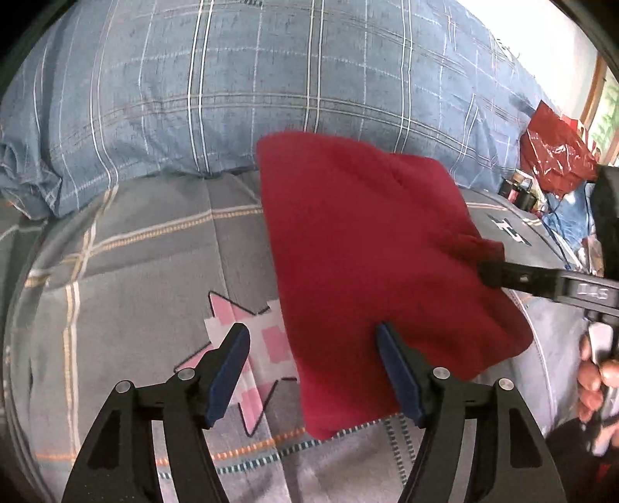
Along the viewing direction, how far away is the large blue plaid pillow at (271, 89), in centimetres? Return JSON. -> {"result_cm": 25.8}
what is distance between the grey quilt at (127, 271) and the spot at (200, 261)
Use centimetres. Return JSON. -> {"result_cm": 7.4}
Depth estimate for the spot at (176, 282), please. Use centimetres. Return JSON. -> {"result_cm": 17.7}
